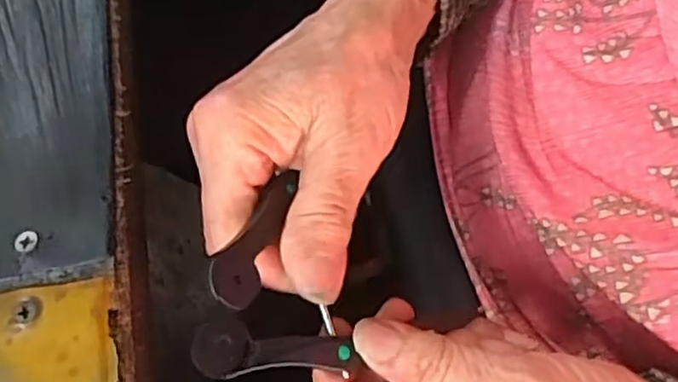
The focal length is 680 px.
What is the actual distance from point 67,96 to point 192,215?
2.257 feet

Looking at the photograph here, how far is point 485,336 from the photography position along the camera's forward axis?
9.77 inches

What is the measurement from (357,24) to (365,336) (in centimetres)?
10.7

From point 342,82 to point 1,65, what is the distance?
0.123 m

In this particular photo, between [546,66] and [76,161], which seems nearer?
[76,161]

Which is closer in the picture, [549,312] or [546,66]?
[546,66]

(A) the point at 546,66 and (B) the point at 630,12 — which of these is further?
(A) the point at 546,66

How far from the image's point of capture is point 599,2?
0.231 m

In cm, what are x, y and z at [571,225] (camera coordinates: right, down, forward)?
(9.2, 1.4, 26.9)

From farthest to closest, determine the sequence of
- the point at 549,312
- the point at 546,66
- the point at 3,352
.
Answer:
the point at 549,312 → the point at 546,66 → the point at 3,352

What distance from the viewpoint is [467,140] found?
328 mm

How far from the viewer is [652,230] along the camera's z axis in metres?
0.241

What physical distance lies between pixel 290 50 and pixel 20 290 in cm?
11.9

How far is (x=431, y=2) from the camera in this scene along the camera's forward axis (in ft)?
0.881

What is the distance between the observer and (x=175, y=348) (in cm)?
85.5

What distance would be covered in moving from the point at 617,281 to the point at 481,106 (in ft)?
0.372

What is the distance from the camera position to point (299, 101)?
0.221m

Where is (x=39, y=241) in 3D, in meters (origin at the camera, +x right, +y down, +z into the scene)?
(-0.096, 0.016, 0.218)

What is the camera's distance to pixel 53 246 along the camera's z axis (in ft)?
0.714

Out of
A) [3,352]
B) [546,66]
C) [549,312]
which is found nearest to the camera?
[3,352]

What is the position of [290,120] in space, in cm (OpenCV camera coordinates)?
(-1.6, -2.3, 22.1)

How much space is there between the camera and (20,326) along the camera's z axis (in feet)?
0.711

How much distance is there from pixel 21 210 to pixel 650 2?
8.31 inches
